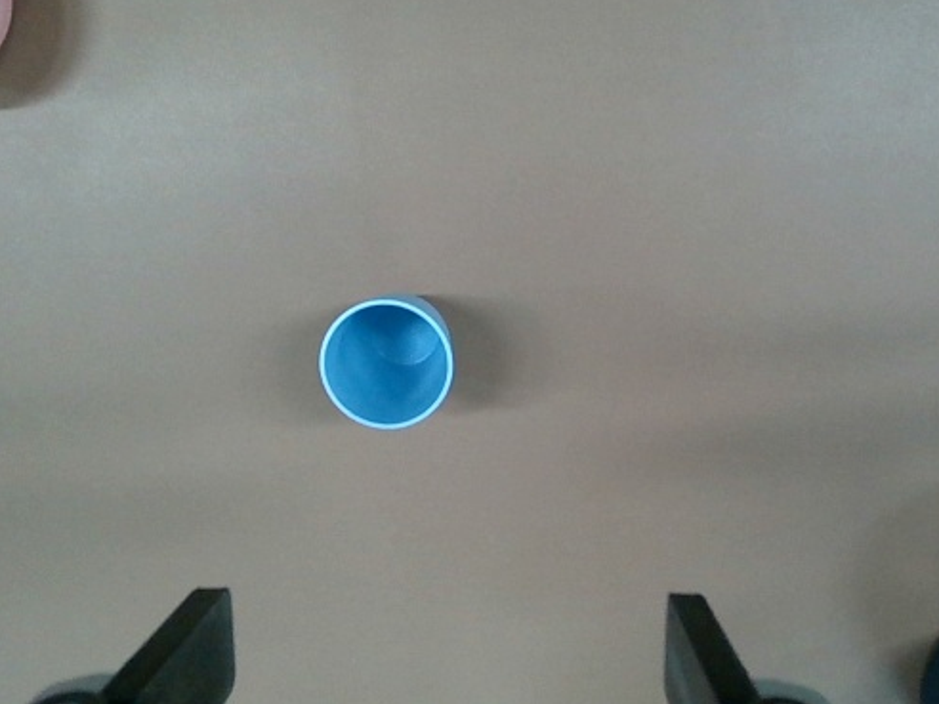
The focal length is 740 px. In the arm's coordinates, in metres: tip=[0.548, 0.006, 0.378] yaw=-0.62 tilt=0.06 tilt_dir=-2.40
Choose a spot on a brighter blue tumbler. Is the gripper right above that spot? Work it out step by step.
Brighter blue tumbler: at (388, 350)
Going straight down, the gripper lands at: (490, 335)
Gap right in the picture ≈ -0.075 m
Gap up in the picture ≈ -0.009 m
Picture right, in the arm's axes = (cos(yaw), sin(yaw)) = (cos(-0.62), sin(-0.62)) = (0.814, -0.581)
Picture up, in the arm's axes = (-sin(yaw), cos(yaw)) = (0.581, 0.814)
Move = gap right * picture right + gap up * picture up = -0.075 * (0.814, -0.581) + (-0.009) * (0.581, 0.814) = (-0.066, 0.036) m
Goal = tip + move = (0.548, 0.006) + (-0.066, 0.036) = (0.482, 0.042) m
Distance to move = sqrt((-0.066)^2 + 0.036^2) = 0.075 m
Lined up (within 0.02 m)? 0.075 >= 0.02, so no
